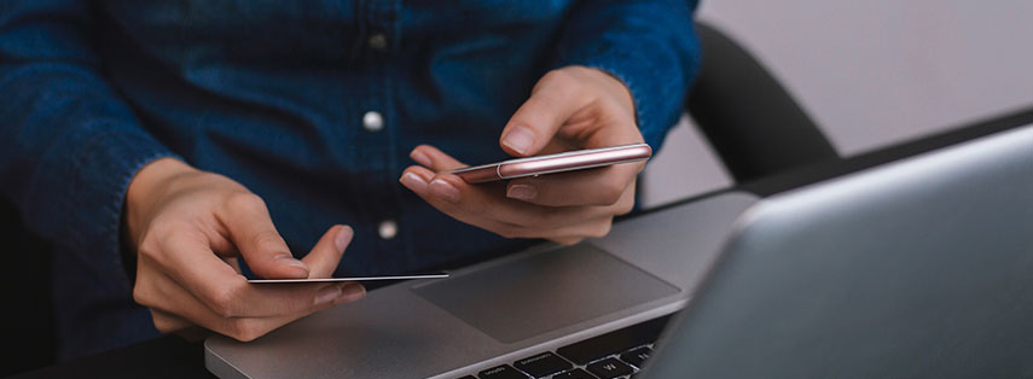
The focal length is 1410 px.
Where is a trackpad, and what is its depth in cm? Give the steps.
Pixel: (545, 292)
Opposite edges: (412, 290), (675, 287)
Size in pixels = √((675 - 412)² + (290 - 287)²) = 263 px
Real size ≈ 12.4 cm
Depth = focal length · real size / size in pixels = 1410 · 12.4 / 263 = 66.5 cm
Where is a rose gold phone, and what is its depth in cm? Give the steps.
Pixel: (555, 163)
Opposite edges: (448, 173), (651, 151)
Size in pixels = √((651 - 448)² + (173 - 151)²) = 204 px
Real size ≈ 8.0 cm
Depth = focal length · real size / size in pixels = 1410 · 8.0 / 204 = 55.3 cm
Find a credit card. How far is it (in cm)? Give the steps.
Pixel: (361, 278)
Opposite edges: (248, 280), (446, 275)
Size in pixels = √((446 - 248)² + (280 - 275)²) = 198 px
Real size ≈ 8.0 cm
Depth = focal length · real size / size in pixels = 1410 · 8.0 / 198 = 57.0 cm
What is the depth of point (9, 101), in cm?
77.0
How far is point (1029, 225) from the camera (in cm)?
46.6
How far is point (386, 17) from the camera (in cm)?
79.7
